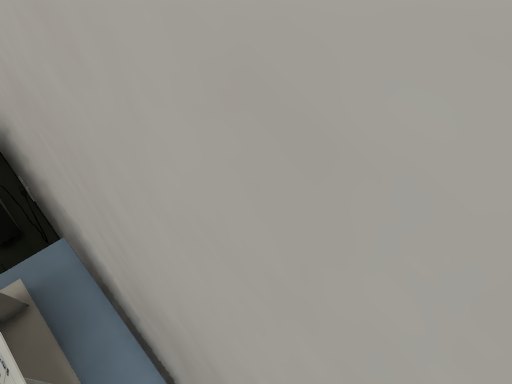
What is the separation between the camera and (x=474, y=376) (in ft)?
0.365

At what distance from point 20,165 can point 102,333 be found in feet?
2.201

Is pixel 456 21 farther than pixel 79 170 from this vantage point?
No

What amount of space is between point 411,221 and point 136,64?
0.416 feet

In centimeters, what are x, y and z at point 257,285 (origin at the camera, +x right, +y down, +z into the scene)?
(0.1, 4.1, 20.6)

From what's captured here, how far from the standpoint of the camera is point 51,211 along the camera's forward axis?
1.393m

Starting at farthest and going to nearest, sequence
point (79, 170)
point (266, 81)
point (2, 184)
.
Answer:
point (2, 184) > point (79, 170) > point (266, 81)

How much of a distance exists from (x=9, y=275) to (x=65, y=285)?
15.0 centimetres

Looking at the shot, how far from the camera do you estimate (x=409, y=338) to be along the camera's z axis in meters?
0.126

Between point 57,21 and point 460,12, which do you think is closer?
point 460,12

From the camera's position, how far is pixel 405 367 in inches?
5.37

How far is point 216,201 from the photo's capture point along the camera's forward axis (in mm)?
191

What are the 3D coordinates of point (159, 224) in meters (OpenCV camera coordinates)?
(-0.062, 0.021, 0.299)

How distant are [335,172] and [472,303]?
41 mm

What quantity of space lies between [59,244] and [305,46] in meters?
1.228

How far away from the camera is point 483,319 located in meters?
0.098

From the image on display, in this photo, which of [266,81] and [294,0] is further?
[266,81]

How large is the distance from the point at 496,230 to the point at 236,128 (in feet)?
0.266

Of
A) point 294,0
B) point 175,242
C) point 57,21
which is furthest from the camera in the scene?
point 175,242

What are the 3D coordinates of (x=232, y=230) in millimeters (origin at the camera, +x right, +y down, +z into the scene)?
(-10, 16, 194)

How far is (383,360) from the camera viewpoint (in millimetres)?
145

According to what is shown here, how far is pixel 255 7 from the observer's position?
104 millimetres

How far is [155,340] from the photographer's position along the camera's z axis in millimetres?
822
